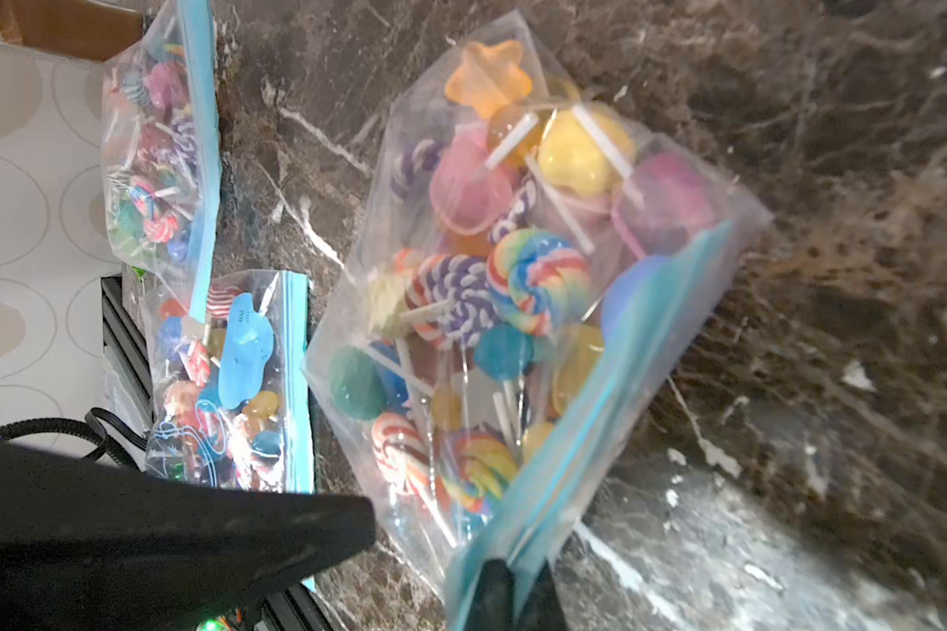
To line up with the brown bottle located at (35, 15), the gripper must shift left.
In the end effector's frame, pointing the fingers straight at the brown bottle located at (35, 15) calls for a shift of 0.310 m to the left and 0.101 m up.
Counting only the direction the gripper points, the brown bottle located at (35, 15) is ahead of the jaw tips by 0.292 m.
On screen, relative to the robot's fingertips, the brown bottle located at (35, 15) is higher.
